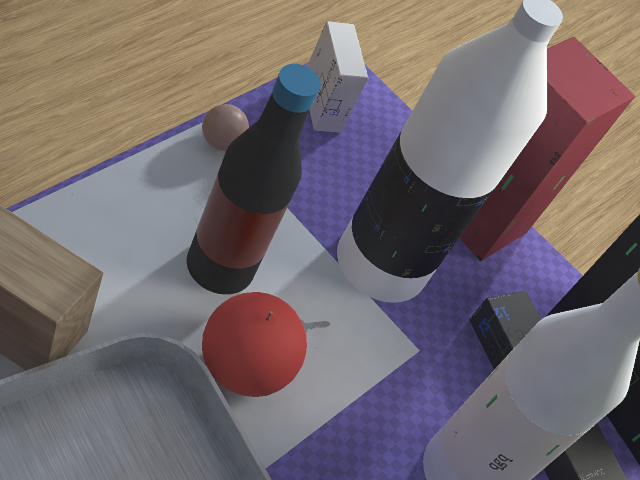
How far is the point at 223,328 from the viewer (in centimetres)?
78.7

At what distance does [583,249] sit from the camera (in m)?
2.420

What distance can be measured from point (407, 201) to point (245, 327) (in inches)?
6.50

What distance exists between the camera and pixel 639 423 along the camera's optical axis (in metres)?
0.902

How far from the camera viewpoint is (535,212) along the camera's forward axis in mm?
983

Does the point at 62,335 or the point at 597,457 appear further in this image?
the point at 597,457

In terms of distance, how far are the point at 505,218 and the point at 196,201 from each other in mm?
278

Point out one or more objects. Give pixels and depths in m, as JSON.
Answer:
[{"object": "bottle", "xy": [450, 155], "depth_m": 0.781}]

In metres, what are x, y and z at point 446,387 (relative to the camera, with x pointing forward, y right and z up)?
(0.898, 0.108, -0.126)

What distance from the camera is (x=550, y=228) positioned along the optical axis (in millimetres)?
2426

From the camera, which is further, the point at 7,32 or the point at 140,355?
the point at 7,32

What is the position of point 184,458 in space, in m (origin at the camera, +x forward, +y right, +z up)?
(0.782, -0.101, -0.163)

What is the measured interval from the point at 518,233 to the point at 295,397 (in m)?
0.297

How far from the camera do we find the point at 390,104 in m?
1.082

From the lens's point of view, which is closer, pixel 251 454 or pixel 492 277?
pixel 251 454

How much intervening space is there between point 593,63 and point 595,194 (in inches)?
67.40

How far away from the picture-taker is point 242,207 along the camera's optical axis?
2.590 feet

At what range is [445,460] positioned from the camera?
0.811 meters
